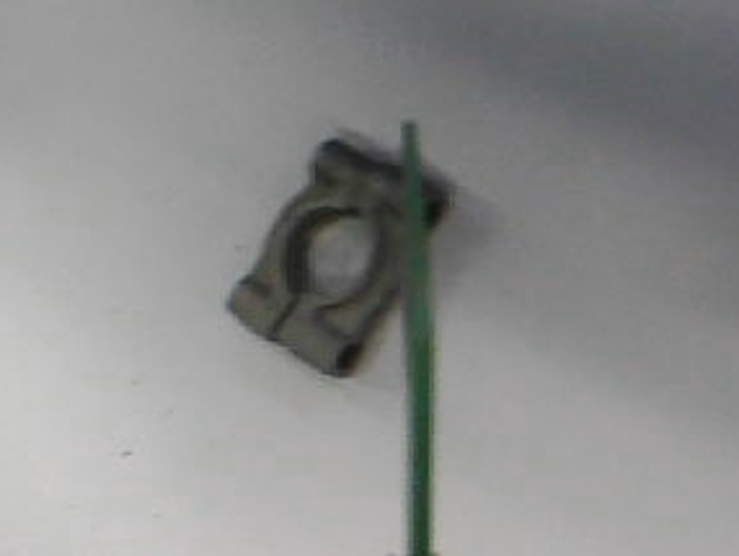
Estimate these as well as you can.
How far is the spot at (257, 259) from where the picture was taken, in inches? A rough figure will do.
The spot at (257, 259) sits about 13 in away.
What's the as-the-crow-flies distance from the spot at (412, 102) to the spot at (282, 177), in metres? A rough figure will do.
Best guess: 0.04 m.
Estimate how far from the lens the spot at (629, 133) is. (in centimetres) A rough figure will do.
Depth: 29 cm.
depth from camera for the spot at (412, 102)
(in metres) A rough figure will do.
The camera is 0.33 m from the spot at (412, 102).
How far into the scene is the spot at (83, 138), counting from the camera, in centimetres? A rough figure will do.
Around 39 cm.
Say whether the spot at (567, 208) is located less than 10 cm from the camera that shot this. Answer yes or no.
No.
